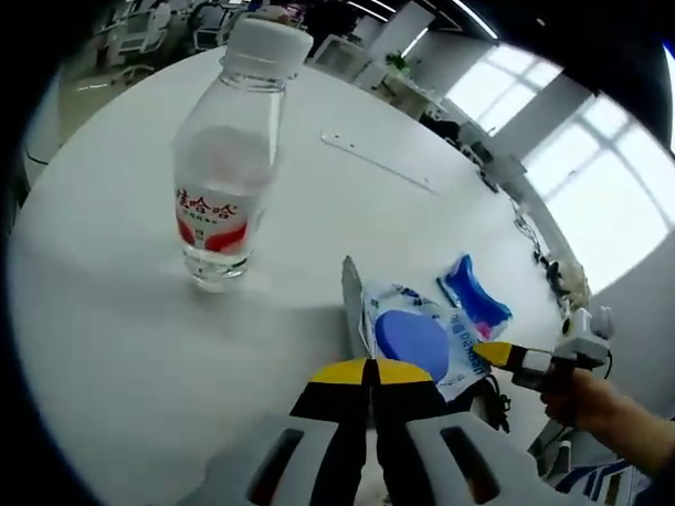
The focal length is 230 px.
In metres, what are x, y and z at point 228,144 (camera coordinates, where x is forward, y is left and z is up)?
(0.079, 0.044, 0.043)

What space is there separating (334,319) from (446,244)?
0.898ft

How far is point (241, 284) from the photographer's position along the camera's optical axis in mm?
186

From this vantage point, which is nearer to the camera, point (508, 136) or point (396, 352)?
point (396, 352)

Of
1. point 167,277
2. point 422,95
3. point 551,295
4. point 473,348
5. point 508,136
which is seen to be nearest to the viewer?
point 167,277

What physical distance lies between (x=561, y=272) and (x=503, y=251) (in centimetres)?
100.9

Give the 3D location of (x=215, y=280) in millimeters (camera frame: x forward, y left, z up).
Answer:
(155, 90, -19)

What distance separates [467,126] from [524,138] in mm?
757

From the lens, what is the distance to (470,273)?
308 millimetres

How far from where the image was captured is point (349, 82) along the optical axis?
1529 mm

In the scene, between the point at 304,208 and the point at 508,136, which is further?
the point at 508,136

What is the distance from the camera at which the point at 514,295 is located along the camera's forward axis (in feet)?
1.42

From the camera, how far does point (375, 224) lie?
313mm

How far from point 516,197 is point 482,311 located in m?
2.48

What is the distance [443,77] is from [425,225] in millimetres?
4973

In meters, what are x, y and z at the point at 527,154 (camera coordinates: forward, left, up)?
(1.885, -2.180, 1.206)

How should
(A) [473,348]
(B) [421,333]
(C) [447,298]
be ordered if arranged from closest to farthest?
(B) [421,333] < (A) [473,348] < (C) [447,298]

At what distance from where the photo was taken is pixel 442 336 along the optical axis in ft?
0.69

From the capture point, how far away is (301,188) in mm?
284

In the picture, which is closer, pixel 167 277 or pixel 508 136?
pixel 167 277

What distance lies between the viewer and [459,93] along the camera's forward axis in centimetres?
301.7

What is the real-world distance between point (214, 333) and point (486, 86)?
435.5cm

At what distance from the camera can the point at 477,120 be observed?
2669 mm
